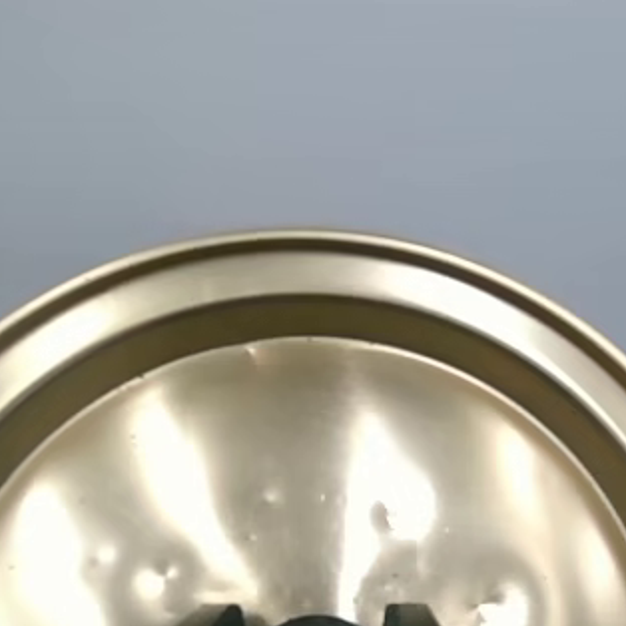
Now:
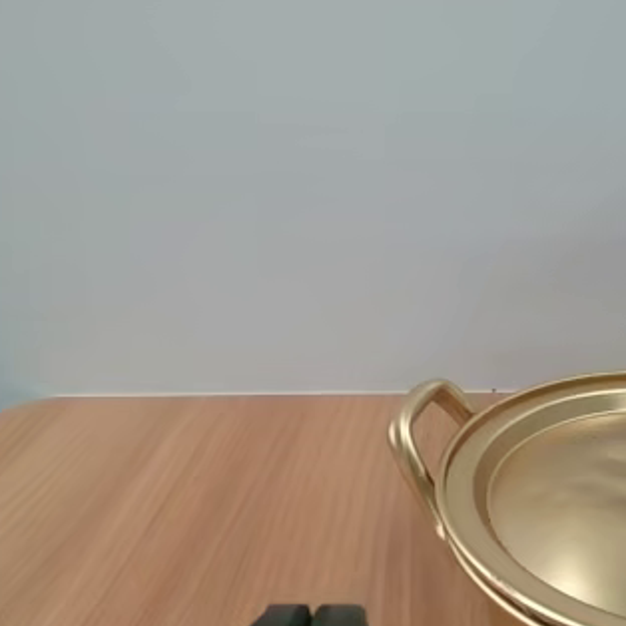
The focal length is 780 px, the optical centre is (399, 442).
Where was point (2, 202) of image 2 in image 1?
out of view
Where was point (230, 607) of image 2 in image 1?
out of view
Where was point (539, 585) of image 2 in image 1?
out of view
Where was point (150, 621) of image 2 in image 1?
out of view
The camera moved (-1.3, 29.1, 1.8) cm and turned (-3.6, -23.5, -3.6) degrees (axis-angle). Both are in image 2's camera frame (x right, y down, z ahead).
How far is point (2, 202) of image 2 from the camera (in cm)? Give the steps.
Same point in image 1: out of view, so can't triangulate
Depth by eye: about 46.2 cm
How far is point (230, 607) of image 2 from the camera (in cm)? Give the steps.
Same point in image 1: out of view, so can't triangulate
Depth by eye: about 33.9 cm
